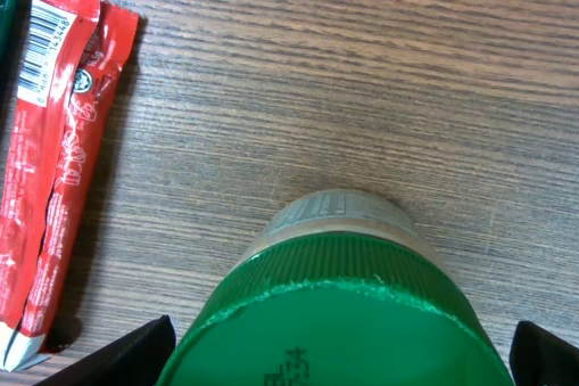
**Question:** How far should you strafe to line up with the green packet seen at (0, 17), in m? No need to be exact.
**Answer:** left by 0.11 m

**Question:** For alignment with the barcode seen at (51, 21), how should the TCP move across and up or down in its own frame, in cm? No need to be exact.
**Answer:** left by 10 cm, up by 8 cm

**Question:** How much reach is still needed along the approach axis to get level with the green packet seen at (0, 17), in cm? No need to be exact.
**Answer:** approx. 6 cm

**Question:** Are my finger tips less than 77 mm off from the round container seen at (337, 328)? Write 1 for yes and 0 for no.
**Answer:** 1

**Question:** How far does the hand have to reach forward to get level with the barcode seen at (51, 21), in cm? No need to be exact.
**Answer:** approx. 6 cm

